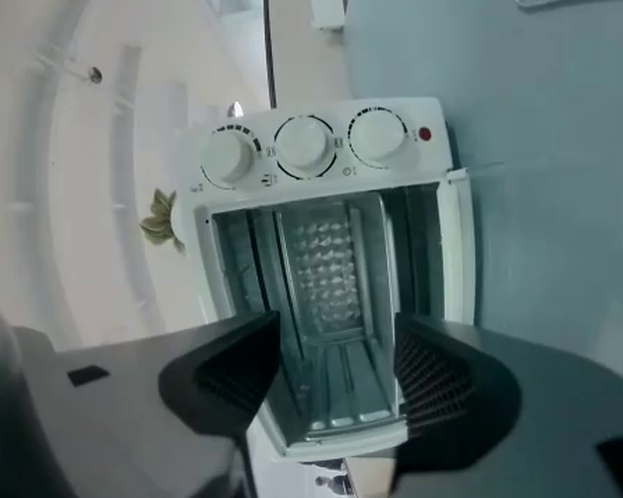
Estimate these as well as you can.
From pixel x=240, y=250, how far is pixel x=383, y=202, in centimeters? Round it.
16 cm
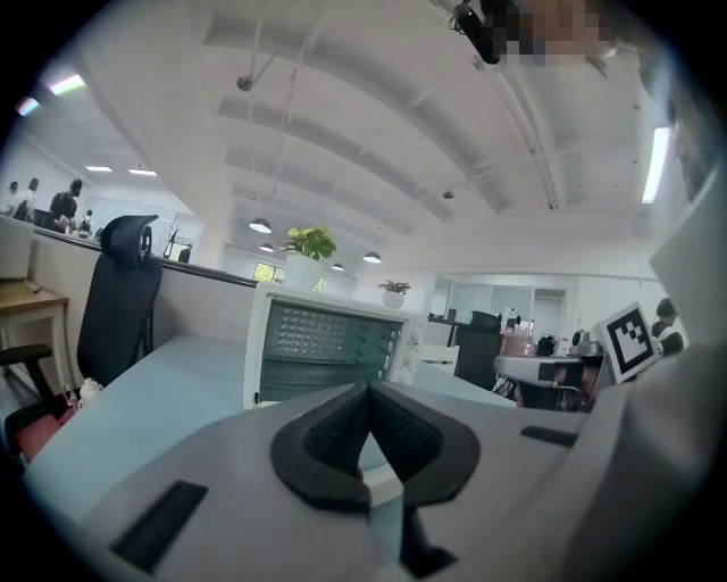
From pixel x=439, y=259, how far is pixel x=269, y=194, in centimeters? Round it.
462 cm
